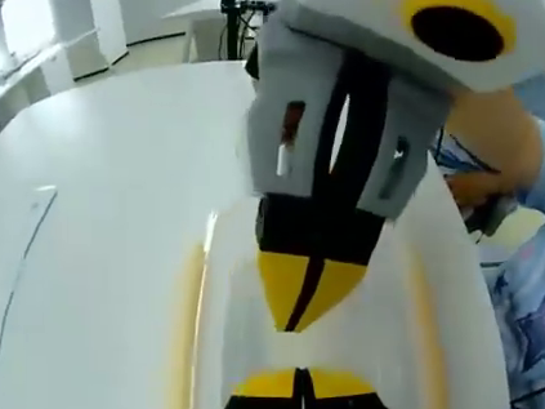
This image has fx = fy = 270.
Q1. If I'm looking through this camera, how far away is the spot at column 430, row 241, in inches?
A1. approx. 10.1 inches

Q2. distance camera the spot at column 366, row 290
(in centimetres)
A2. approx. 22.2 centimetres

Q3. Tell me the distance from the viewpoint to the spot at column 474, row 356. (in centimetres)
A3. approx. 16.9 centimetres

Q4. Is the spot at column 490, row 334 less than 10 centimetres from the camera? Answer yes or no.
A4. no

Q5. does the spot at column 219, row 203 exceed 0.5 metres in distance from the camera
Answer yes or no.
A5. no

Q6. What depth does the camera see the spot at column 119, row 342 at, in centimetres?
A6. approx. 18.9 centimetres

